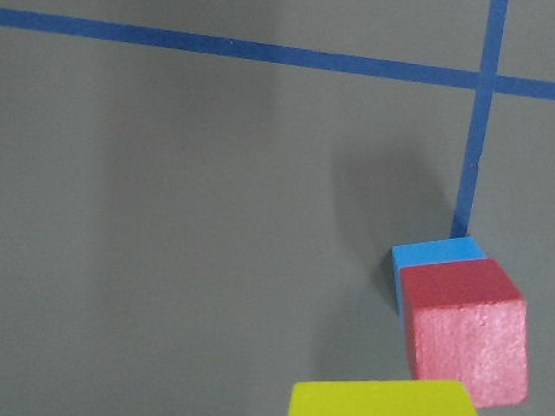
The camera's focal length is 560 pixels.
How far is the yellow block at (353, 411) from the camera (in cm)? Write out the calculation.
Physical size ≈ 4.8 cm
Endpoints: (288, 411), (475, 411)
Apparent size = 475 - 288 = 187 px
Depth = focal length · physical size / apparent size = 560 · 4.8 / 187 = 14.4 cm
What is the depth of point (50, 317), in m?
0.341
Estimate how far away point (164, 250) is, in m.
0.336
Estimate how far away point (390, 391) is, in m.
0.153
